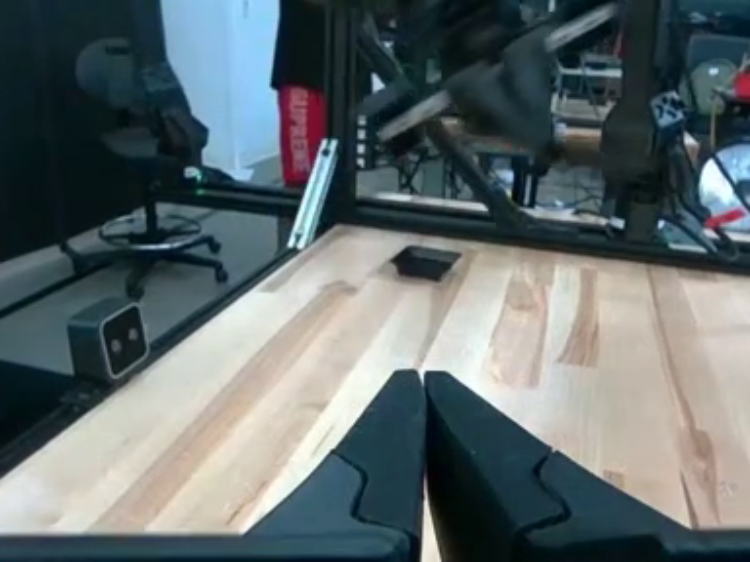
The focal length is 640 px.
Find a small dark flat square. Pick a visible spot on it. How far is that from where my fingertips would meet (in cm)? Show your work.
Where the fingertips would meet: at (440, 410), depth ≈ 10.9 cm
Small dark flat square: at (424, 260), depth ≈ 68.0 cm
Forward = object depth - fingertip depth = 68.0 - 10.9 = 57.1 cm
Right of the fingertips ≈ 3.8 cm
Down from the fingertips ≈ -6.4 cm
Total distance = √(forward² + right² + down²) = √(57.1² + 3.8² + (-6.4)²) = 57.6 cm
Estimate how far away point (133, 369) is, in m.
0.448
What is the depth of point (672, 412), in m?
0.437
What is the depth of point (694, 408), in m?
0.441
